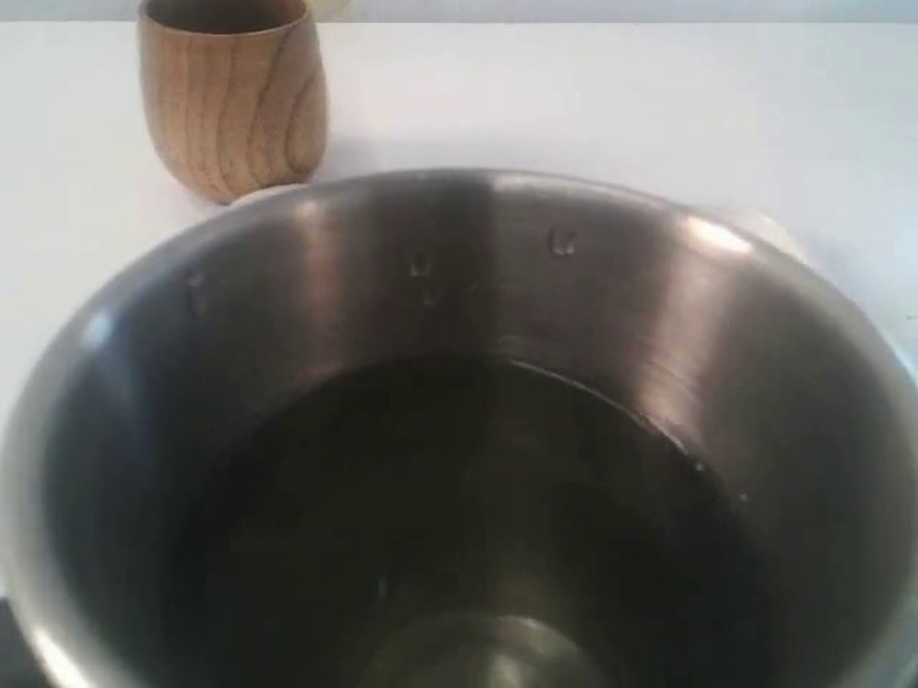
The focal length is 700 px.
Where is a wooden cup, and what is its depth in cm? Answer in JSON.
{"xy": [233, 93], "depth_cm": 27.4}
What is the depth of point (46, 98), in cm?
40.5
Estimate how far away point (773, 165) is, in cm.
38.0
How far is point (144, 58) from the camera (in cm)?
28.1
